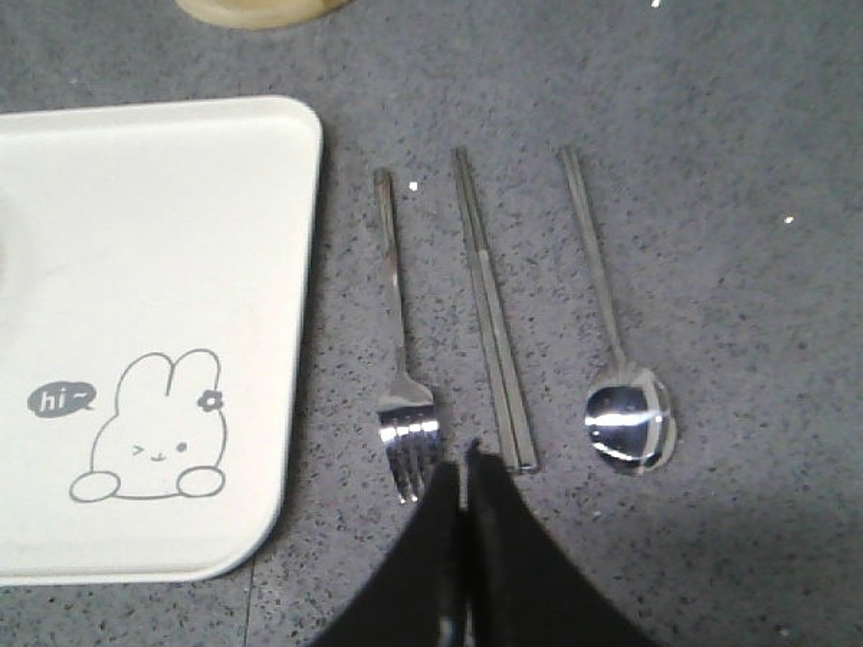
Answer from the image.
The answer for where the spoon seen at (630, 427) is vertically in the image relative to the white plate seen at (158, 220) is down.
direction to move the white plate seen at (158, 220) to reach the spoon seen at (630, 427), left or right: right
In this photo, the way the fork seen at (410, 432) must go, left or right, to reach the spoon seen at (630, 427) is right.
